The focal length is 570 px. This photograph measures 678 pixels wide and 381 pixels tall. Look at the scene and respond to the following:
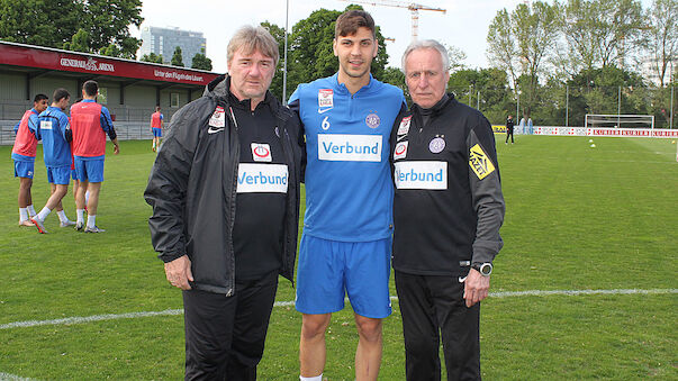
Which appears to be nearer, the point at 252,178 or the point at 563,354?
the point at 252,178

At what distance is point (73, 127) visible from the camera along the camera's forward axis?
8625mm

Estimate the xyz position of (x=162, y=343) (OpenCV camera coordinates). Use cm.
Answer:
(-133, 115, 431)

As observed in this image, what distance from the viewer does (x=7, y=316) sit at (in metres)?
4.84

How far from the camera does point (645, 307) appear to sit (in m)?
5.28

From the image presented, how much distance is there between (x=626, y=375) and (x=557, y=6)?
78.7 metres

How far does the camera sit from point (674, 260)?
7148mm

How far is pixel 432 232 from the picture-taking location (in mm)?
3020

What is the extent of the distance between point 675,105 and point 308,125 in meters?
70.3

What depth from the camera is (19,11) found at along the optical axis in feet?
142

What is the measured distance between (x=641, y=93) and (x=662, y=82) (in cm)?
929

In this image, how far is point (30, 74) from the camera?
107 feet

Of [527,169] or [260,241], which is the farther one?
[527,169]

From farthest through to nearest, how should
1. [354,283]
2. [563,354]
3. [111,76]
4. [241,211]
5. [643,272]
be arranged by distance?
[111,76] > [643,272] > [563,354] > [354,283] > [241,211]

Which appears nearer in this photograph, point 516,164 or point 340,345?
point 340,345

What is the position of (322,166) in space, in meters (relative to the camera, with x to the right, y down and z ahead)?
(-0.10, -0.14, 3.38)

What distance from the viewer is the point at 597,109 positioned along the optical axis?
6556 cm

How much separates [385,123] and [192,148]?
1196mm

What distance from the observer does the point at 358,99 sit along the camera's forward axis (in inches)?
135

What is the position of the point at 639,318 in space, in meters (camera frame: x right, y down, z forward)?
(2.61, 1.12, 4.97)

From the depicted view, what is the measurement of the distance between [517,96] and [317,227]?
6748 centimetres

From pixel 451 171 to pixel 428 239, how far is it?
15.1 inches

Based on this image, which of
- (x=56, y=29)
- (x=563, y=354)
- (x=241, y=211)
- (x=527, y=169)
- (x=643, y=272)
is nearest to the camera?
(x=241, y=211)
